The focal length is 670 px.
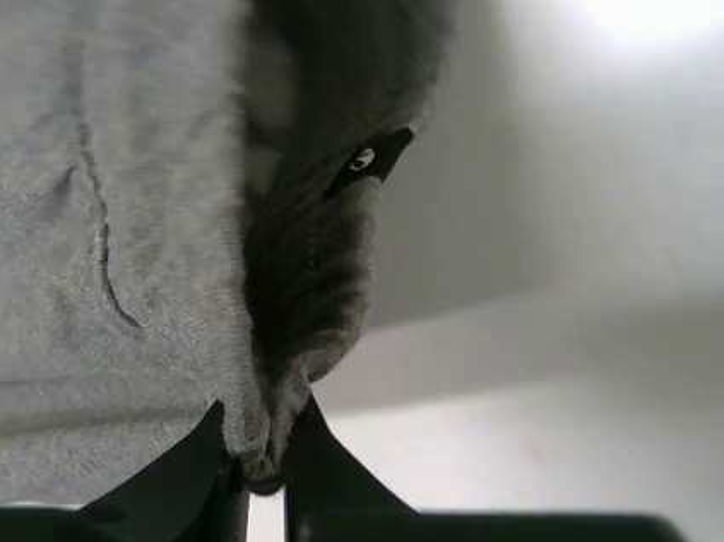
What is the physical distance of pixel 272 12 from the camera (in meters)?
0.186

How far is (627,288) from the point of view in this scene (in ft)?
0.647

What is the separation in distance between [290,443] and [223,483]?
17 mm

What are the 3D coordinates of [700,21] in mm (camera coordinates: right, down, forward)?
(79, -58, 166)

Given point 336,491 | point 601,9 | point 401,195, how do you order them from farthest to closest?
point 401,195
point 601,9
point 336,491

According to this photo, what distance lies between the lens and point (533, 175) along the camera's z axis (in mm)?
197

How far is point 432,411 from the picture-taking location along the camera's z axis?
24.6 cm

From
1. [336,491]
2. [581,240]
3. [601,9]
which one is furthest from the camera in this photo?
[581,240]

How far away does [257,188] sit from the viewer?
0.181 metres

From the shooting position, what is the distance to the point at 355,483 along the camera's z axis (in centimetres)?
8.5

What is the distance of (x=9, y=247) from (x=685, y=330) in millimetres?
235

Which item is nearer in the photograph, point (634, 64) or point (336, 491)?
point (336, 491)

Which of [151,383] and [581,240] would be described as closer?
[581,240]

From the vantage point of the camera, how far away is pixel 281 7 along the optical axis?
0.186 meters

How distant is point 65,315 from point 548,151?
17.2 centimetres

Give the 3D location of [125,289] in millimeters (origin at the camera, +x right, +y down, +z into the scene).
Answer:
(-79, 6, 217)

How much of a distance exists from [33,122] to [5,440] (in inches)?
4.87

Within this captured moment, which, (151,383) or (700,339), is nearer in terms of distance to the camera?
(700,339)

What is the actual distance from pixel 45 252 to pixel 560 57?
0.185 m

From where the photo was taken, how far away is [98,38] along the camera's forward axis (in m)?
0.214

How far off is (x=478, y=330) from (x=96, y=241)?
13.3 centimetres

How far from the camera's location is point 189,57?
0.187 meters

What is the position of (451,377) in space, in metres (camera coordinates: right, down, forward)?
(0.031, 0.037, 0.237)
